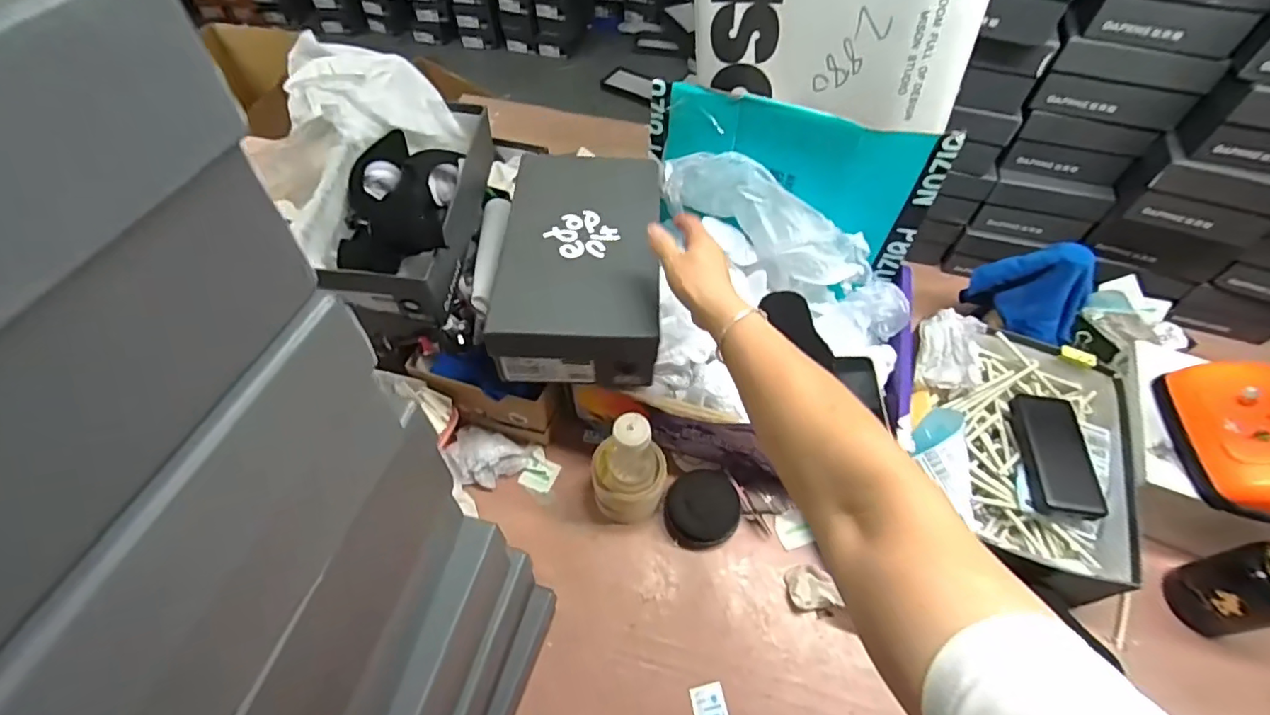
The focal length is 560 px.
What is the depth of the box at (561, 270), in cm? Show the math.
Edge pixels: (571, 155), (571, 383)
True size ≈ 27.7 cm
Size in pixels = 383 - 155 = 228 px
Distance from the camera = focal length · true size / size in pixels = 560 · 27.7 / 228 = 68.0 cm
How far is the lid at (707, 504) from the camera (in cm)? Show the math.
Edge pixels: (701, 469), (701, 550)
True size ≈ 10.1 cm
Size in pixels = 550 - 469 = 81 px
Distance from the camera = focal length · true size / size in pixels = 560 · 10.1 / 81 = 69.8 cm
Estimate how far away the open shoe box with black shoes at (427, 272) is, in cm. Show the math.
Edge pixels: (489, 114), (343, 298)
True size ≈ 30.6 cm
Size in pixels = √((489 - 343)² + (298 - 114)²) = 235 px
Distance from the camera = focal length · true size / size in pixels = 560 · 30.6 / 235 = 72.9 cm
